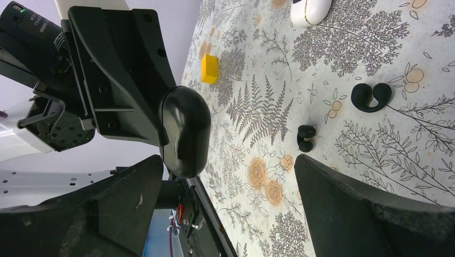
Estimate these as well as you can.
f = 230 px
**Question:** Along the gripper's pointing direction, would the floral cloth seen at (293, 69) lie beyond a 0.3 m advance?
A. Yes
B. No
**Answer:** B

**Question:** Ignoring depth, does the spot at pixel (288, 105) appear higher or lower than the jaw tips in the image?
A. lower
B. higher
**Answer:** B

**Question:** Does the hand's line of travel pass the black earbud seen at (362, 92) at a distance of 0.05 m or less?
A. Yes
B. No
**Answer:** B

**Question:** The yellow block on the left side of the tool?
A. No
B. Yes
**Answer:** B

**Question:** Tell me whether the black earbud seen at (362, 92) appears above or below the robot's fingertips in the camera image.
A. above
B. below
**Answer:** A

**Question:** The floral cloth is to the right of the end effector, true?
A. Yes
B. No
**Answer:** A

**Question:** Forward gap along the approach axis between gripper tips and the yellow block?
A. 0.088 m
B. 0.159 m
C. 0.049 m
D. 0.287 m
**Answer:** D

